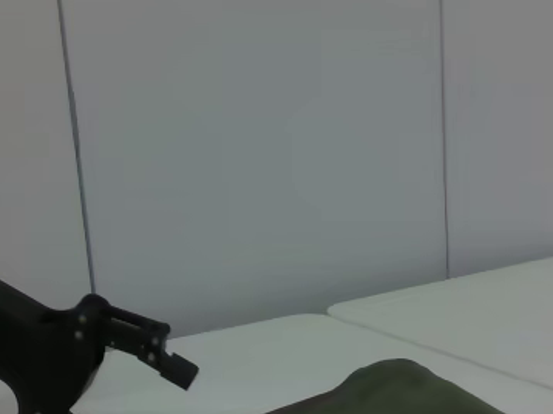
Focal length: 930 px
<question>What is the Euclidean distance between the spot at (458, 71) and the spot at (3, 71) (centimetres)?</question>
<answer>47.4 centimetres.</answer>
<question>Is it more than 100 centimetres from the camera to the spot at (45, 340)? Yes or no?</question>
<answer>No.</answer>
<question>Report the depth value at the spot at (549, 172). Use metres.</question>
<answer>1.081 metres.</answer>
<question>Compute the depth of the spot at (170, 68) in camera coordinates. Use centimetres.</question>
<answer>86.6 centimetres.</answer>
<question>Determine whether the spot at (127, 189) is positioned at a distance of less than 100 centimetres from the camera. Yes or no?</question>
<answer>Yes.</answer>
